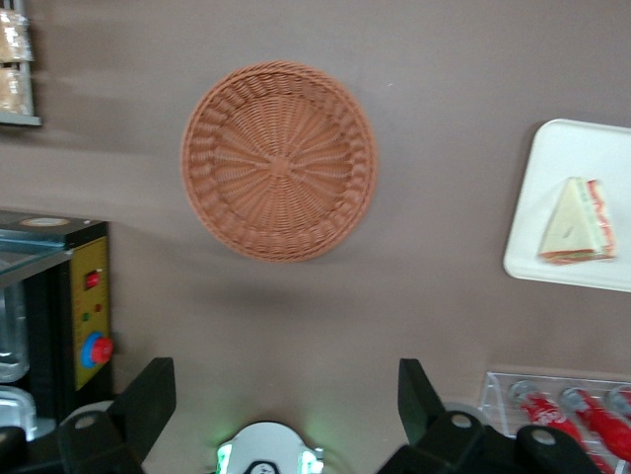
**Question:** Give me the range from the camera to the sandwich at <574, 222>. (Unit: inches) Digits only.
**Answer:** 24.9

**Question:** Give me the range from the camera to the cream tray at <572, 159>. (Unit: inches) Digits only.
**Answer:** 24.4

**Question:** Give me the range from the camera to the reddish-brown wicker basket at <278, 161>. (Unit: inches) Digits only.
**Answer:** 23.8

